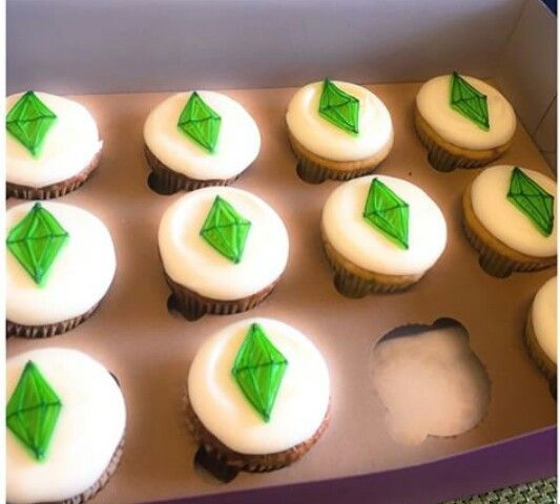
What is the length of the green gem topper at (33,411) at its widest or tallest, whichever is longer in cm? Round it. Tell me briefly.

Around 5 cm, longest side.

Width of the baked cupcake at (256,396) please. Measure in cm. Round it. Tell me briefly.

About 7 cm, judging by the image.

check: width of the green gem topper at (33,411) < 1.4 cm? True or false?

False

How far is the cupcake wrapper at (245,459) from me, looking through this camera in cm? Round it. Tell me briefly.

The camera is 61 cm from the cupcake wrapper at (245,459).

If I'm looking through this camera, how far away is the baked cupcake at (256,396) in cm? Round it. Tell me briefly.

It's roughly 60 cm from the lens.

